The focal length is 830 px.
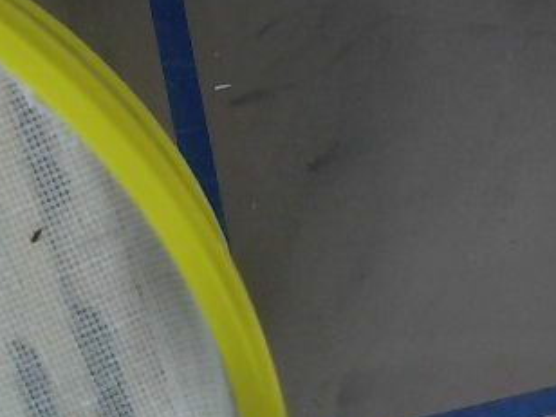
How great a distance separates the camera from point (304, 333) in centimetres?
26.9

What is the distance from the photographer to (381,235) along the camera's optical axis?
267 mm

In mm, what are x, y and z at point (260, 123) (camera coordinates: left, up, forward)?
(5, 26, 253)

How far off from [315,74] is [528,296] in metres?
0.10

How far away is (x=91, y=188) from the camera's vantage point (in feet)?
0.52

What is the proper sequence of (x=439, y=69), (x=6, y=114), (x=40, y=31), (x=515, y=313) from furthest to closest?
1. (x=515, y=313)
2. (x=439, y=69)
3. (x=6, y=114)
4. (x=40, y=31)

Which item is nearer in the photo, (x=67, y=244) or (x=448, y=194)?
(x=67, y=244)

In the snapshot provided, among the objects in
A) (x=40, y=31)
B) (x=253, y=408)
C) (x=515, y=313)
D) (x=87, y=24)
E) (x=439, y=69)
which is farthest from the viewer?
(x=515, y=313)

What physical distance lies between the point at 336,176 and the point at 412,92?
3.5 cm

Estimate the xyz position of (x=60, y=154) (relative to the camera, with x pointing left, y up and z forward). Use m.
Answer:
(0.042, 0.010, 0.157)

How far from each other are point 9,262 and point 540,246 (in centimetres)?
17.9

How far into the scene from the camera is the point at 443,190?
268mm

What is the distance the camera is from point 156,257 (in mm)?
161

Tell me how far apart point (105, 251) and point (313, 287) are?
0.12m

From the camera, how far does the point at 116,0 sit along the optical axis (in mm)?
238

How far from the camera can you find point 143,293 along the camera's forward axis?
0.16 meters

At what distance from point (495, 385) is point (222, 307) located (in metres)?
0.18

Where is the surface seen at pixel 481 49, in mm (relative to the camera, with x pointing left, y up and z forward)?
(-62, 49, 261)

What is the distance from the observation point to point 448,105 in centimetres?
26.3

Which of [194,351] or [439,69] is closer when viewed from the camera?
[194,351]

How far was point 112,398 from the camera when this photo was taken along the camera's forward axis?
169 mm

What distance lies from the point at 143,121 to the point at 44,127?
0.148 ft

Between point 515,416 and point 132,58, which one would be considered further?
point 515,416
